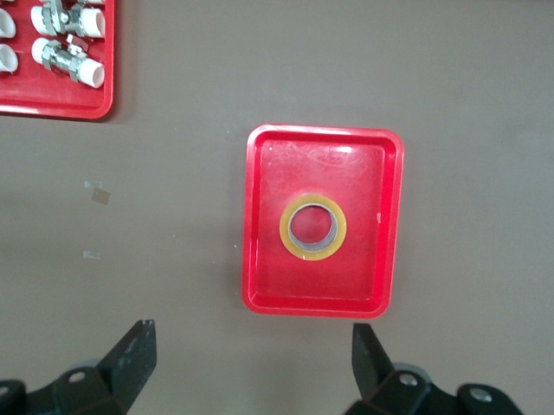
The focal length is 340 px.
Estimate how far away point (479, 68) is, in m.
0.567
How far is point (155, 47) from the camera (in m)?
0.569
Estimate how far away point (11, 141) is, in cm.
59.2
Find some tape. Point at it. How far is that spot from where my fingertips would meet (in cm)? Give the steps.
Where the fingertips would meet: pixel (257, 330), depth ≈ 16.4 cm
Tape: pixel (316, 251), depth ≈ 55.9 cm
Ahead = object depth - fingertip depth = 55.9 - 16.4 = 39.5 cm
Right of the fingertips ≈ 7.3 cm
Down from the fingertips ≈ 1.1 cm
Straight-line distance = √(ahead² + right² + down²) = √(39.5² + 7.3² + 1.1²) = 40.2 cm
